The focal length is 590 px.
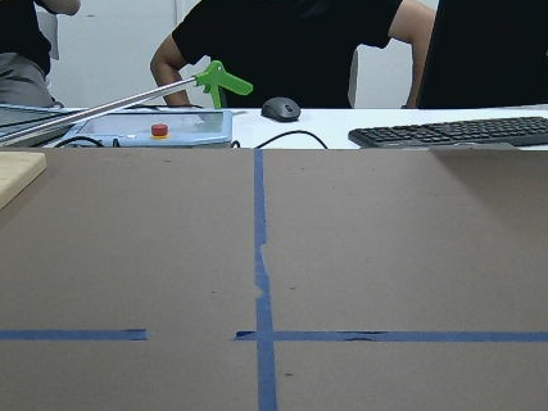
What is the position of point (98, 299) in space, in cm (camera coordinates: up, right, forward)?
(-6.3, -11.8, 38.9)

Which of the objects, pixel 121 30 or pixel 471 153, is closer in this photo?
pixel 471 153

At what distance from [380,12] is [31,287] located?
4.210 ft

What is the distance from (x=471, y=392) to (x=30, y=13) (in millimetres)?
1690

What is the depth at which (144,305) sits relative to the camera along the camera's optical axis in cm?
38.4

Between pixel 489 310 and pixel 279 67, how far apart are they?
1276 millimetres

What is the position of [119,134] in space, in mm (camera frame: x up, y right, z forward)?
(127, -275, 1054)

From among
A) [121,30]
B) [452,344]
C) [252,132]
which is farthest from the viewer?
[121,30]

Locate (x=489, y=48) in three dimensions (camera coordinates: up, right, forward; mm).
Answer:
(197, 270, 772)

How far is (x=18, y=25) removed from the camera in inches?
64.42

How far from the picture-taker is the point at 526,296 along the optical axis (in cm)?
41.3

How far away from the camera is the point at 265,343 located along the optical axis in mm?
349

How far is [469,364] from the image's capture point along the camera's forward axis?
0.34 m

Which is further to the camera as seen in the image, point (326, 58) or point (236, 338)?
point (326, 58)

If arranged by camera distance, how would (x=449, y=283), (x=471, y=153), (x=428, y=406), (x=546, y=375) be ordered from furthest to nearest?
(x=471, y=153) > (x=449, y=283) > (x=546, y=375) > (x=428, y=406)

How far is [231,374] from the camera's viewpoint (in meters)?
0.32

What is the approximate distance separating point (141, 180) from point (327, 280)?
26.9 centimetres

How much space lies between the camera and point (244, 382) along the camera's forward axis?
315mm

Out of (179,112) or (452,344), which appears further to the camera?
(179,112)

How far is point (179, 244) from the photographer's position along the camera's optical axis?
0.47m

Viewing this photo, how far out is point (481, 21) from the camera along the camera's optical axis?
29.51 inches

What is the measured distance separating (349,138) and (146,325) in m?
0.86

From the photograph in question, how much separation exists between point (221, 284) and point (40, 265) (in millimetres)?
138
